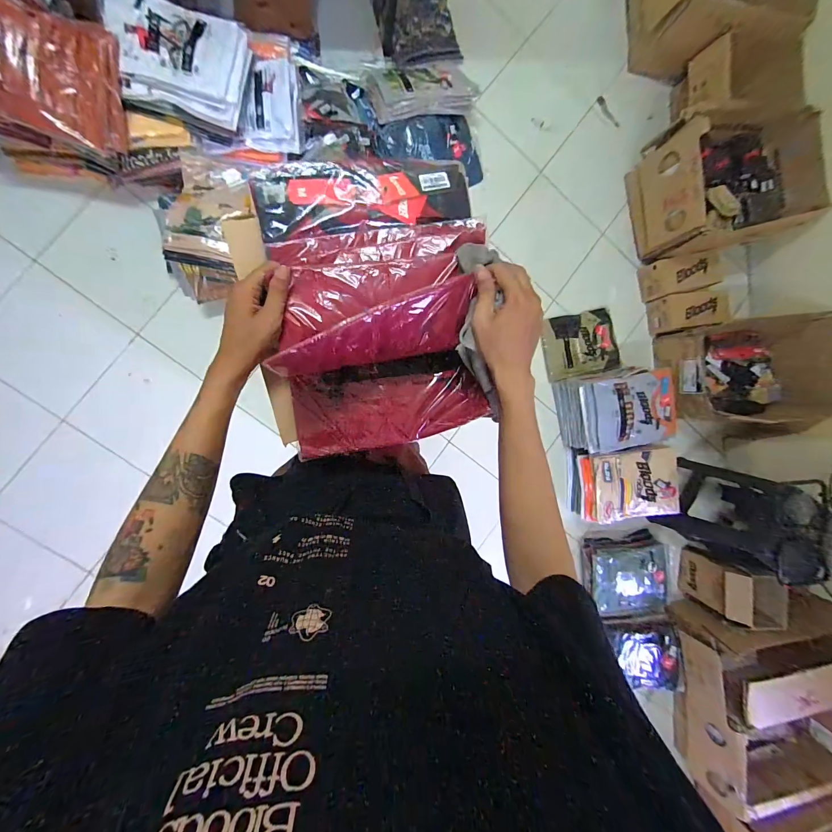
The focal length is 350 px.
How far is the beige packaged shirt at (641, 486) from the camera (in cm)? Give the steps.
Endpoints: (595, 485), (679, 485)
Actual size: about 34.6 cm
Size in the image = 679 - 595 = 84 px
Distance = focal length * actual size / size in the image = 350 * 34.6 / 84 = 144.2 cm
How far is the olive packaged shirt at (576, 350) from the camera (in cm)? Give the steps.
Endpoints: (543, 353), (615, 338)
Actual size: about 34.0 cm
Size in the image = sqrt((615 - 543)^2 + (353 - 338)^2) = 74 px
Distance = focal length * actual size / size in the image = 350 * 34.0 / 74 = 160.8 cm
